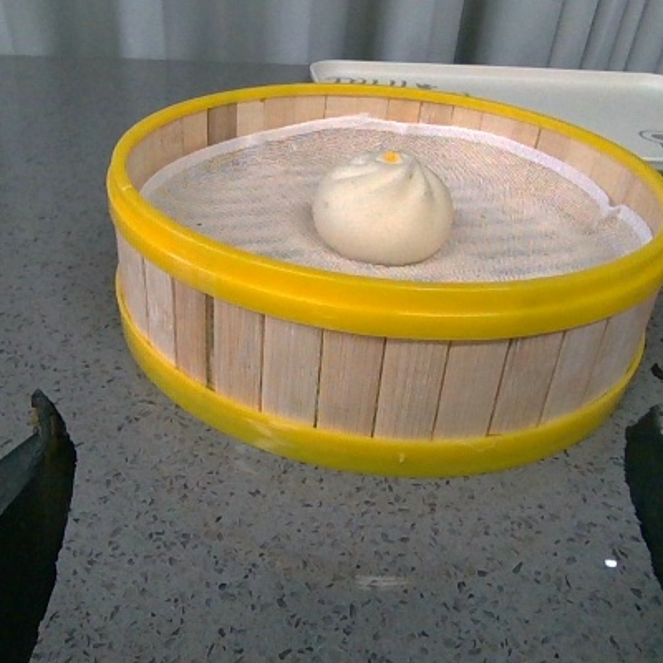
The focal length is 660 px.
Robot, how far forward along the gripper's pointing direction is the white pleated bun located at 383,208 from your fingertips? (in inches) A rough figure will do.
roughly 6 inches
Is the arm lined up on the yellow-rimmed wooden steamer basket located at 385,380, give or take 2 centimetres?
no
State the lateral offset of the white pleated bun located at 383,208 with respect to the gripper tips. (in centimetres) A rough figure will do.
3 centimetres to the right
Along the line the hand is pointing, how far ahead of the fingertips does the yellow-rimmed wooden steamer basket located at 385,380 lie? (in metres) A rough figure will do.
roughly 0.07 metres
